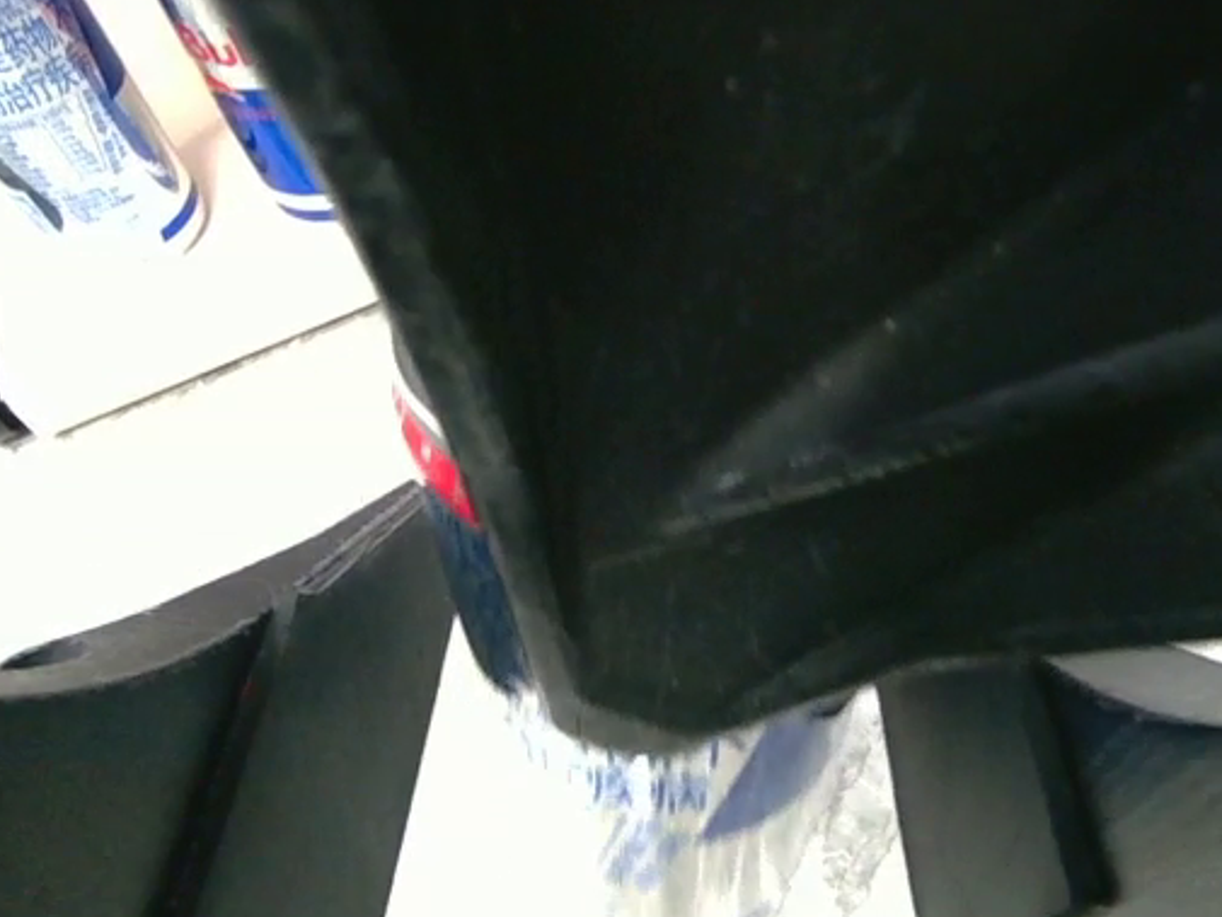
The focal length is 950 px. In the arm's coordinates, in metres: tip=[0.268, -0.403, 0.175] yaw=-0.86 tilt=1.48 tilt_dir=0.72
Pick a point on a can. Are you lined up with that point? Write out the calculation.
Can: at (27, 76)
Spot straight below the gripper: (677, 741)
Error right in the image ≈ -0.192 m
Error up in the image ≈ 0.153 m
Image right, in the arm's axes = (cos(yaw), sin(yaw)) = (cos(-0.86), sin(-0.86)) = (0.652, -0.758)
Image up, in the arm's axes = (-sin(yaw), cos(yaw)) = (0.758, 0.652)
Move = error right × image right + error up × image up = -0.192 × (0.652, -0.758) + 0.153 × (0.758, 0.652) = (-0.009, 0.245) m
New position = tip + move = (0.268, -0.403) + (-0.009, 0.245) = (0.259, -0.158) m
Distance to move = √((-0.009)² + 0.245²) = 0.245 m
Lined up (within 0.02 m)? 0.245 ≥ 0.02, so no
